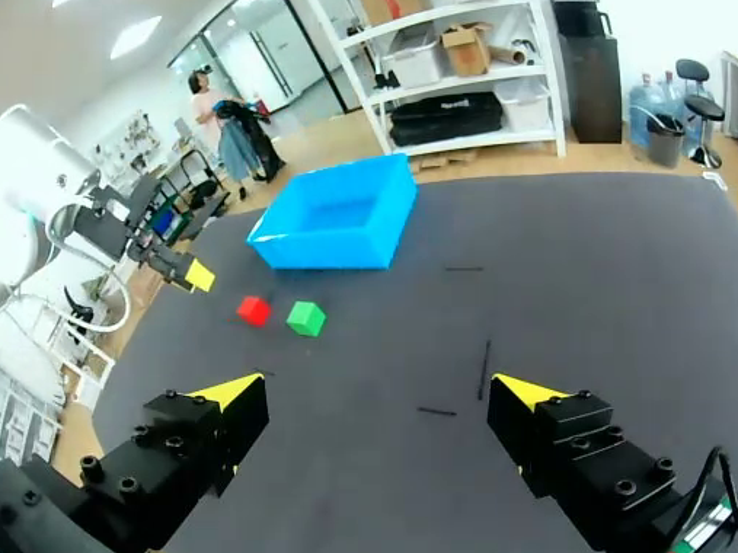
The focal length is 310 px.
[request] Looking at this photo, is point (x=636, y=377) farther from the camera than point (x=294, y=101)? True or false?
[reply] False.
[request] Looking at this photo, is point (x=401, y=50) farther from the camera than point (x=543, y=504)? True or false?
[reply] True.
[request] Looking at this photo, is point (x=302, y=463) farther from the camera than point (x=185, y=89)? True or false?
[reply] False.
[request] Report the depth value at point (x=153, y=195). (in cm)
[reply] 29.6 centimeters.
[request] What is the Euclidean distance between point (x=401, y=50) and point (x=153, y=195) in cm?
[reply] 155.7 centimeters.
